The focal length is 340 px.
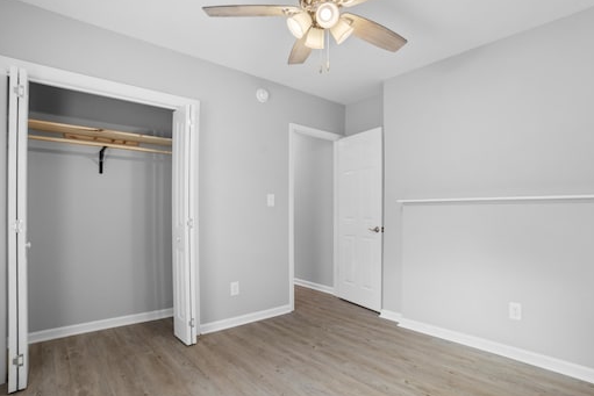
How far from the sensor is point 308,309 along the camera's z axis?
4009 millimetres

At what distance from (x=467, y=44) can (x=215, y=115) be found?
2.38 metres

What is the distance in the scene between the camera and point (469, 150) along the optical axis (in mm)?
2998

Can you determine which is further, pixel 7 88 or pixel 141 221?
pixel 141 221

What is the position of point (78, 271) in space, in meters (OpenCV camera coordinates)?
(-2.05, 0.68, 3.36)

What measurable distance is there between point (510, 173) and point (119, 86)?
128 inches

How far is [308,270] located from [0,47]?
4.11 m

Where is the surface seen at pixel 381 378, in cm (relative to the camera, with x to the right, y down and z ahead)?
(59, 124, 239)

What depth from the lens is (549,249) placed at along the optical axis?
2486mm

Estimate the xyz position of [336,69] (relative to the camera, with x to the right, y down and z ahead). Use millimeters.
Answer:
(408, -1317, 3433)

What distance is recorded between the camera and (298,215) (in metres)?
5.37

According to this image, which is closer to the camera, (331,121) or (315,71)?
(315,71)

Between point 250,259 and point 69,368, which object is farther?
point 250,259

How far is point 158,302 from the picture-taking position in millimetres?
3794

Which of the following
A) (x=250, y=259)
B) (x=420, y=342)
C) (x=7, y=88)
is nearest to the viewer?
(x=7, y=88)

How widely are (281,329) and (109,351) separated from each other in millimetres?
1451

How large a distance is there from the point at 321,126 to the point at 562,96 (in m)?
2.49

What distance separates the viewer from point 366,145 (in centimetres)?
405

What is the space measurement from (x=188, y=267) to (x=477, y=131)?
2.77m

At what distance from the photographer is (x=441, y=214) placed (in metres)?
3.15

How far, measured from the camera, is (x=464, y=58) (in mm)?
3012

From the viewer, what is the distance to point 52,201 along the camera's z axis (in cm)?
323

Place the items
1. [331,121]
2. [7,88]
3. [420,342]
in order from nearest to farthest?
[7,88] < [420,342] < [331,121]
